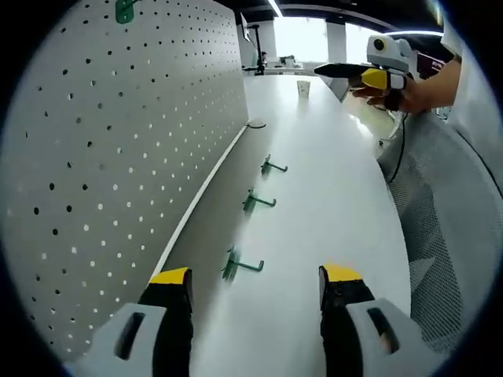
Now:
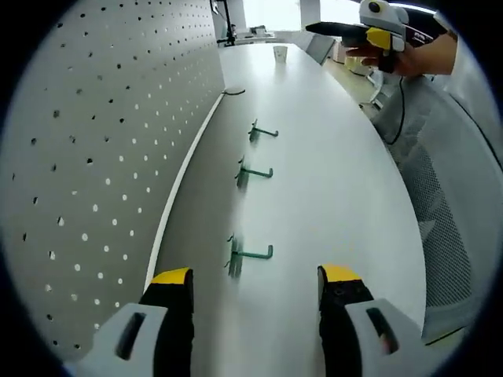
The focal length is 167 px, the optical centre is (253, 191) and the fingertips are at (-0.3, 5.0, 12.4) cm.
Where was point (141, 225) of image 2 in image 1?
[151, 242]
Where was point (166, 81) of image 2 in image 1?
[183, 104]
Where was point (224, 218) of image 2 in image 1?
[228, 233]
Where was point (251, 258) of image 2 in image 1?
[244, 268]
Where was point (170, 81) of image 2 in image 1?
[187, 104]
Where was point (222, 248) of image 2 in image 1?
[222, 256]
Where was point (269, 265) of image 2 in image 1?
[259, 276]
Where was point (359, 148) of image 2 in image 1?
[360, 186]
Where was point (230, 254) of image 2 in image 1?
[227, 261]
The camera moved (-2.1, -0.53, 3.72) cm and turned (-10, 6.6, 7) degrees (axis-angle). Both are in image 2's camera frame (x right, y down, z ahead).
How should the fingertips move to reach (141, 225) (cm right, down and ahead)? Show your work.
Match in image 1: (151, 242)
Lens distortion: too large to triangulate
Depth by eye ≈ 14.6 cm
Right of the camera ≈ -12.0 cm
Down from the camera ≈ 3.6 cm
From the fingertips = (right, down, depth) - fingertips = (-12.0, 3.6, 14.6) - (-0.3, 5.0, 12.4) = (-11.7, -1.4, 2.2) cm
Is that point where the fingertips would close? no
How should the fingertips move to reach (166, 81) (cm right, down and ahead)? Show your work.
Match in image 1: (183, 104)
Lens distortion: too large to triangulate
Depth by eye ≈ 15.6 cm
Right of the camera ≈ -11.2 cm
Down from the camera ≈ -14.2 cm
From the fingertips = (right, down, depth) - fingertips = (-11.2, -14.2, 15.6) - (-0.3, 5.0, 12.4) = (-10.9, -19.2, 3.2) cm
Is that point where the fingertips would close? no
